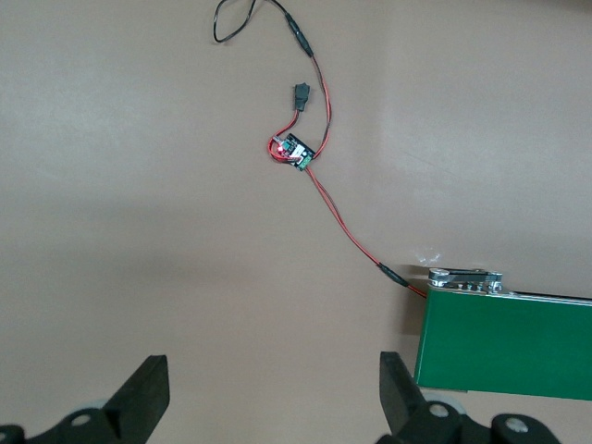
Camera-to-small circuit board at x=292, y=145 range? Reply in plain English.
Maybe 53.2 centimeters.
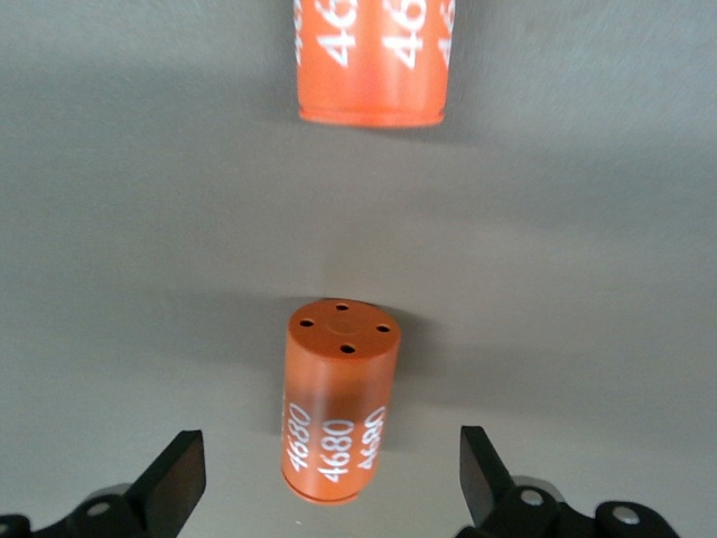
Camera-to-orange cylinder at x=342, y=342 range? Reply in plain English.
Maybe 16.5 centimeters.
